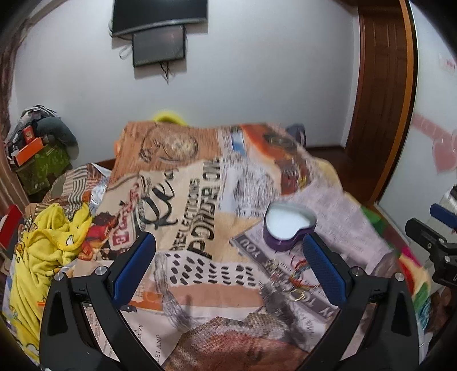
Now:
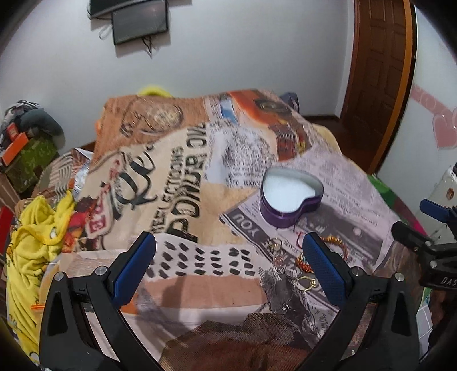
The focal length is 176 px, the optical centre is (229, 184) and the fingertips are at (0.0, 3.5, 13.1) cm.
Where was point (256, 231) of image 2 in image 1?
[259, 253]
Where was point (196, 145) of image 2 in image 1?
[210, 178]
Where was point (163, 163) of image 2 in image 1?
[182, 192]
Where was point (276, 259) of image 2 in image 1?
[273, 275]
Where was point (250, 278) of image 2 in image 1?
[251, 288]
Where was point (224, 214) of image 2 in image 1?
[233, 238]
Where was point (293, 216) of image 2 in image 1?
[289, 242]
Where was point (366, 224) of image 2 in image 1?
[352, 250]
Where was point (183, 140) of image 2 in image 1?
[200, 173]
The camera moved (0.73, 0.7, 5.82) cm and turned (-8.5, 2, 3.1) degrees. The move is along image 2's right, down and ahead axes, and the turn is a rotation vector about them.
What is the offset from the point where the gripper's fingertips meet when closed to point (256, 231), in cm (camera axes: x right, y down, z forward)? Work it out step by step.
Match in image 1: (259, 253)
Lens distortion: small
Corrected for the turn = (259, 253) rotated by (8.5, -2, -3.1) degrees = (254, 223)
Parallax in y = 223 - 231 = -8 px, too small to triangulate
Depth ≈ 22.9 cm
Right of the camera ≈ 3.7 cm
Down from the camera ≈ 6.3 cm
From the fingertips = (right, down, depth) - fingertips = (3.7, 6.3, 22.9) - (0.0, 3.5, 13.1) = (3.7, 2.8, 9.8) cm
Between the fingers? no
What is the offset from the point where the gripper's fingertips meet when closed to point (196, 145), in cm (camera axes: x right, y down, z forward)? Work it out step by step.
Match in image 1: (210, 178)
Lens distortion: small
Corrected for the turn = (210, 178) rotated by (8.5, -2, -3.1) degrees = (202, 153)
Parallax in y = 153 - 145 = 8 px, too small to triangulate
Depth ≈ 33.9 cm
Right of the camera ≈ -6.6 cm
Down from the camera ≈ -7.6 cm
From the fingertips = (right, down, depth) - fingertips = (-6.6, -7.6, 33.9) - (0.0, 3.5, 13.1) = (-6.6, -11.1, 20.8) cm
Between the fingers? no
